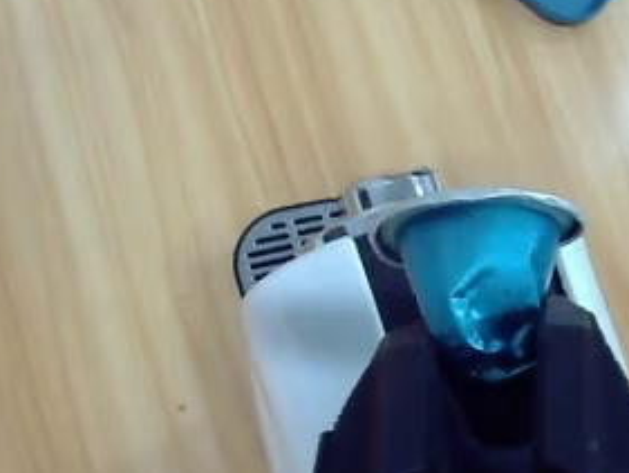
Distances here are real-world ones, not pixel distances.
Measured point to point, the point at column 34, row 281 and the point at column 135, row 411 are 3.1 in apart.
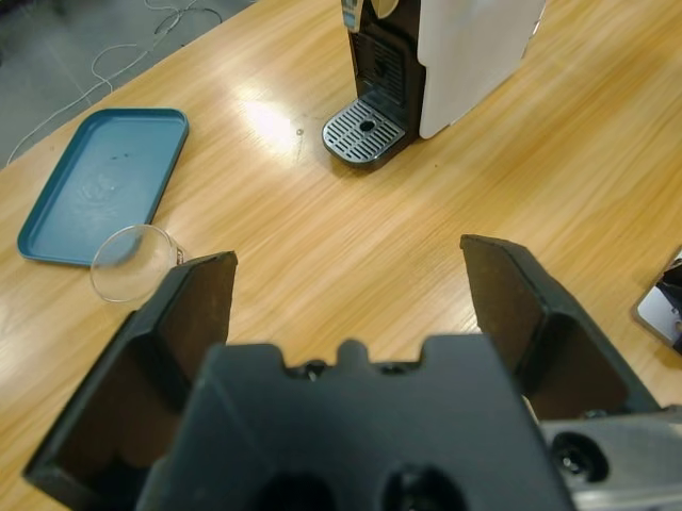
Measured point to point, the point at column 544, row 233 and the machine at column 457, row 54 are 7.8 in apart.
